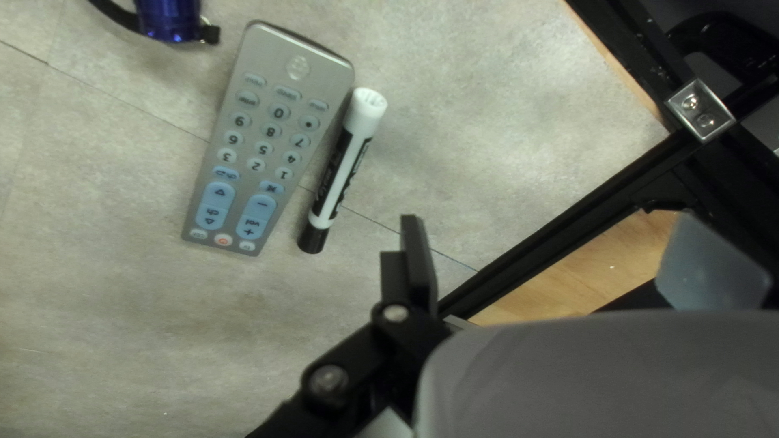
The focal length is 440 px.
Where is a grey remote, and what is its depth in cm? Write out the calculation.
Pixel: (290, 81)
Edge pixels: (214, 128), (310, 158)
Size in pixels = √((310 − 214)² + (158 − 128)²) = 101 px
True size ≈ 4.7 cm
Depth = focal length × true size ÷ size in pixels = 440 × 4.7 ÷ 101 = 20.5 cm
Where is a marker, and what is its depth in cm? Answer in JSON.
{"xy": [366, 108], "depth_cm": 21.6}
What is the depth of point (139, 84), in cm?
21.4
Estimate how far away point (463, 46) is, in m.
0.215
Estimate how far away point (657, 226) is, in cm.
33.3
